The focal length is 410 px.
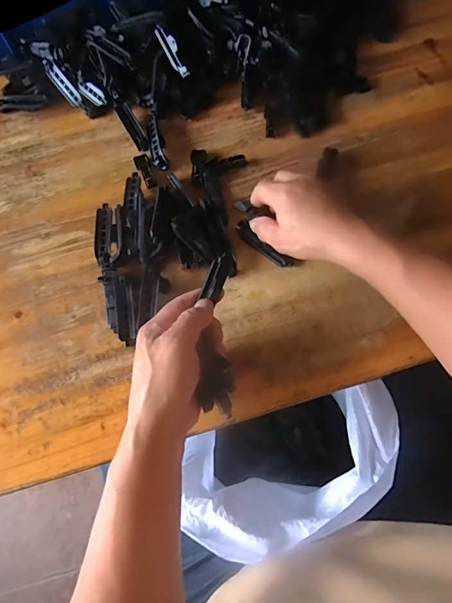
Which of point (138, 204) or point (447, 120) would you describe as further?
point (447, 120)

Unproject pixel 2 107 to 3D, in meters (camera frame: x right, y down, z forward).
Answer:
(-0.298, -0.259, 0.544)

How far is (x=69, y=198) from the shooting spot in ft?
1.632

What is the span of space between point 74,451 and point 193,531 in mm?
182

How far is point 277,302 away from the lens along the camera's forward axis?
441 mm

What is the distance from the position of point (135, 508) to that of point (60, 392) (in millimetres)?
164

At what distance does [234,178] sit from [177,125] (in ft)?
0.381

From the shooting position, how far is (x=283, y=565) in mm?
414

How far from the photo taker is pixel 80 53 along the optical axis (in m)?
0.525

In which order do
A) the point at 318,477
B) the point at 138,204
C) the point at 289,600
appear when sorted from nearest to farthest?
1. the point at 289,600
2. the point at 138,204
3. the point at 318,477

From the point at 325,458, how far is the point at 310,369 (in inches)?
12.67

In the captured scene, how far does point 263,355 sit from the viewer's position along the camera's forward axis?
41.3 cm

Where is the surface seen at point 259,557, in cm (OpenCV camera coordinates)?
(3.7, 28.6, 45.5)

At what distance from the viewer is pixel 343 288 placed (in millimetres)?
443

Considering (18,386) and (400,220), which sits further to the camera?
(400,220)

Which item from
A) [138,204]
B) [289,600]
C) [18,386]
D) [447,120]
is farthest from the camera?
[447,120]

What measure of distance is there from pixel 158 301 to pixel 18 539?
1.048 m

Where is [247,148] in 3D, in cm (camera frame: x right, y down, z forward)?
(2.7, -19.4, 51.8)

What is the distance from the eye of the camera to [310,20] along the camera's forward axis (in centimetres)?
54.4

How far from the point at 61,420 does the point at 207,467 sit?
23.5 cm

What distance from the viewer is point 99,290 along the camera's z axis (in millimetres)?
449

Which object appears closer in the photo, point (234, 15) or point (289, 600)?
point (289, 600)

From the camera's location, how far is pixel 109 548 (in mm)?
296
